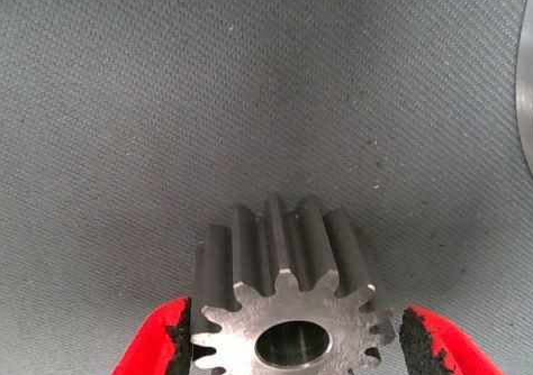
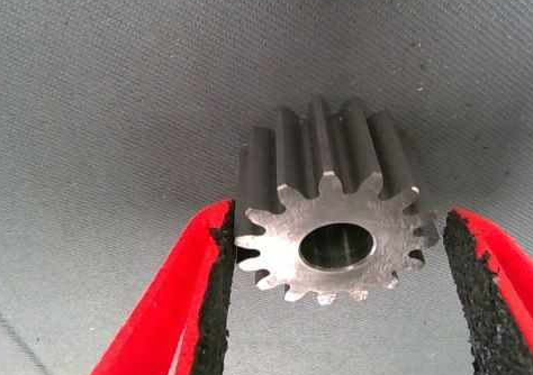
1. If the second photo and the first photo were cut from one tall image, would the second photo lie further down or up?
down
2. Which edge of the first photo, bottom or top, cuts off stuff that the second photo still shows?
bottom
